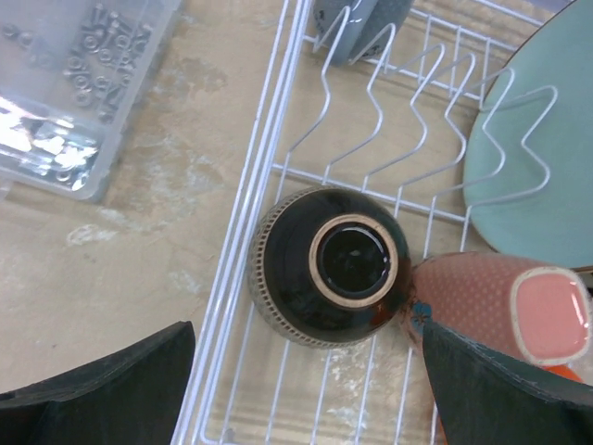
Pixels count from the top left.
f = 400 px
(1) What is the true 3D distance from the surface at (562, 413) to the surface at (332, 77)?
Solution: Approximately 32.2 centimeters.
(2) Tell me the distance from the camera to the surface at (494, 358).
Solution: Approximately 9.6 centimeters.
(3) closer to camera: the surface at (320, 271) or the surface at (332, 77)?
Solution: The surface at (320, 271).
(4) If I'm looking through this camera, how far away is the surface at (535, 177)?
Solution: Approximately 28.0 centimeters.
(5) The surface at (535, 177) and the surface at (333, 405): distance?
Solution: Approximately 22.3 centimeters.
